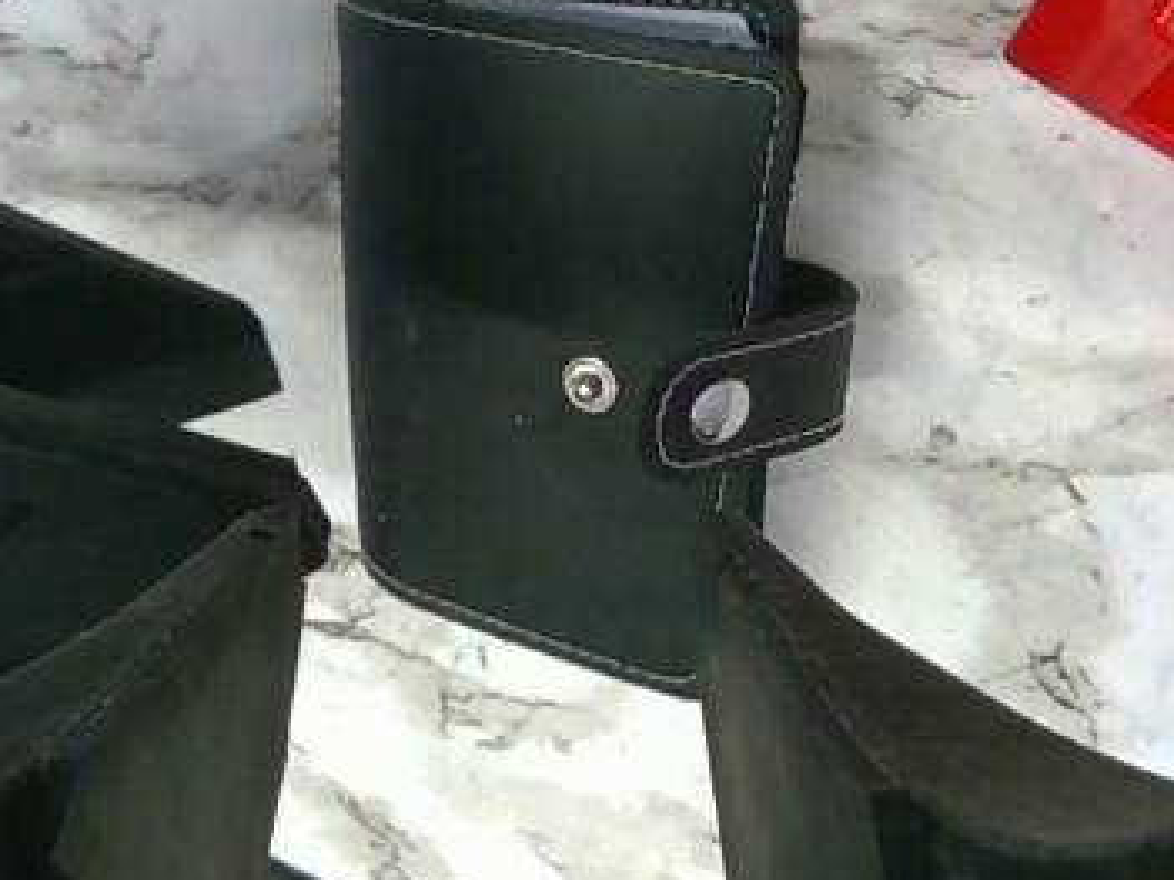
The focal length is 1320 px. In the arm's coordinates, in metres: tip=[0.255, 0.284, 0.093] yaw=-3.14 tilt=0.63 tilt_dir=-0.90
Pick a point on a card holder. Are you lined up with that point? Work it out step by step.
Card holder: at (590, 336)
Spot straight below the gripper: (652, 381)
Gap right in the picture ≈ -0.010 m
Gap up in the picture ≈ 0.006 m
Picture right, in the arm's axes = (cos(yaw), sin(yaw)) = (cos(-3.14), sin(-3.14)) = (-1.000, -0.002)
Picture up, in the arm's axes = (-sin(yaw), cos(yaw)) = (0.002, -1.000)
Move = gap right × picture right + gap up × picture up = -0.010 × (-1.000, -0.002) + 0.006 × (0.002, -1.000) = (0.010, -0.006) m
Target = tip + move = (0.255, 0.284) + (0.010, -0.006) = (0.265, 0.278) m
Length of the move = √(0.010² + (-0.006)²) = 0.012 m
Lined up (within 0.02 m)? 0.012 < 0.02, so yes
